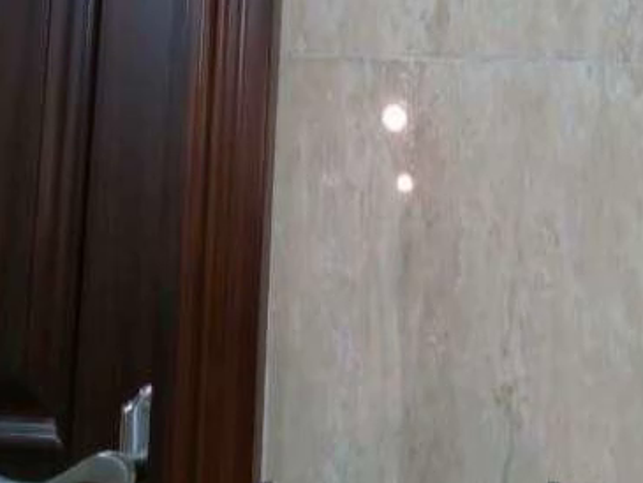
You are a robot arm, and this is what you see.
### does the spot at pixel (436, 443) exceed 16 centimeters in distance from the camera
Format: JSON
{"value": true}

### what is distance of the spot at pixel (238, 184) to the camera
Measure in cm. Format: JSON
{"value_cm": 37.2}

### What distance separates the spot at pixel (20, 157) from the camera? Measure in cm. Format: JSON
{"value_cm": 52.5}

### what depth is the spot at pixel (587, 7) at
Measure in cm. Format: JSON
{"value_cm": 37.3}

### So is the spot at pixel (619, 429) further from the camera than 74 centimeters, would you say? Format: JSON
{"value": false}

